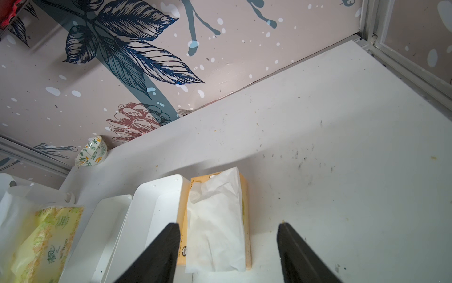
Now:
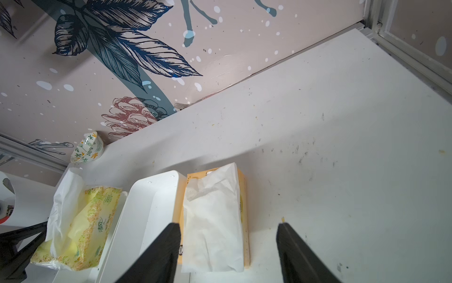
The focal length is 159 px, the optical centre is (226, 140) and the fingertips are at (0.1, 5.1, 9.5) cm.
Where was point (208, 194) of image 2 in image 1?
[211, 197]
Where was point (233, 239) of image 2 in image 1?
[236, 240]
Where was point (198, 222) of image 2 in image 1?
[201, 223]
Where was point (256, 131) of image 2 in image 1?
[257, 137]
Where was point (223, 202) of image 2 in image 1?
[226, 205]
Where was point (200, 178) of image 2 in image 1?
[203, 182]
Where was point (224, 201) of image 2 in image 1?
[227, 204]
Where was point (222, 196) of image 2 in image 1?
[225, 199]
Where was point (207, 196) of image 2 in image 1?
[210, 199]
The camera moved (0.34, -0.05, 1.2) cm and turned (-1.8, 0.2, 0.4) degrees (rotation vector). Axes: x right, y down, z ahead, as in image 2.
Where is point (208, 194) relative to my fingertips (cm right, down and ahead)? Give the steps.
Same point in image 1: (211, 197)
Lens distortion: small
Without the rotation = (211, 197) rotated by (1.8, -0.2, -0.4) degrees = (211, 192)
Parallax in x = 211 − 208 = 3 px, too small to triangulate
Depth by eye ≈ 22.4 cm
Right of the camera ≈ -2.6 cm
Down from the camera ≈ 7.2 cm
From the fingertips = (right, down, depth) − fingertips = (-2.6, 7.2, 22.4) − (0.1, 5.1, 9.5) = (-2.7, 2.1, 12.9) cm
Would closing now pinch that exact spot? no
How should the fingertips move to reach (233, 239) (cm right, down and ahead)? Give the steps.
Same point in image 1: (236, 240)
Lens distortion: small
Without the rotation = (236, 240) rotated by (1.8, -0.2, -0.4) degrees = (236, 233)
Parallax in y = 233 − 239 = -6 px, too small to triangulate
Depth by eye ≈ 18.6 cm
Right of the camera ≈ 0.8 cm
Down from the camera ≈ 10.9 cm
From the fingertips = (right, down, depth) − fingertips = (0.8, 10.9, 18.6) − (0.1, 5.1, 9.5) = (0.7, 5.8, 9.1) cm
Would closing now pinch that exact spot? no
